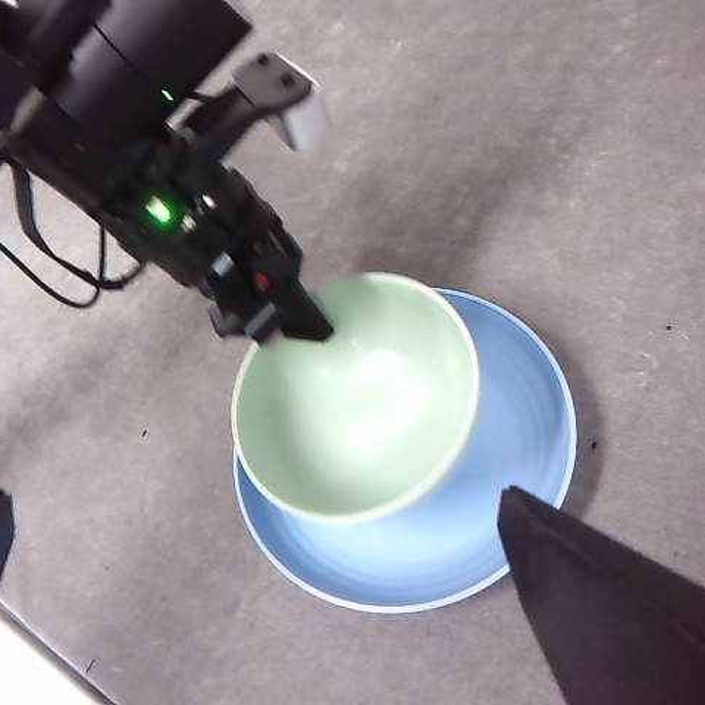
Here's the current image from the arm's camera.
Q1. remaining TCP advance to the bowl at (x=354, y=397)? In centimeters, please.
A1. 25.3 cm

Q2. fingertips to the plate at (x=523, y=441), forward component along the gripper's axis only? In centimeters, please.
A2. 22.0 cm

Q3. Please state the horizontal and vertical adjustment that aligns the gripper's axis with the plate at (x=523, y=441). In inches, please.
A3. 5.8 in to the right; 4.2 in down

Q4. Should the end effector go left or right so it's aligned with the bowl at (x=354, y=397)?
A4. right

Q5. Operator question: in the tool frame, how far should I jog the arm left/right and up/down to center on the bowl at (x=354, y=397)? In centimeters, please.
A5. 5.9 cm to the right; 9.6 cm down

